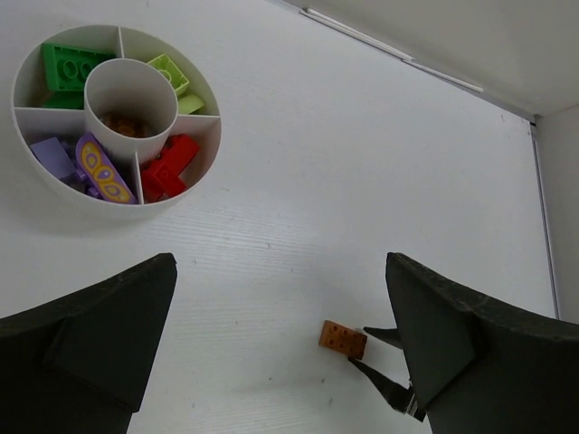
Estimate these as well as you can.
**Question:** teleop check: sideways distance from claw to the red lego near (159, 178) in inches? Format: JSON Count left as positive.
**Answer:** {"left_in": 4}

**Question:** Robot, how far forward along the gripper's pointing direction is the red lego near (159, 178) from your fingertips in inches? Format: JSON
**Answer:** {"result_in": 5}

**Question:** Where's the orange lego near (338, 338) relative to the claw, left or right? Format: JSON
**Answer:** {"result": "right"}

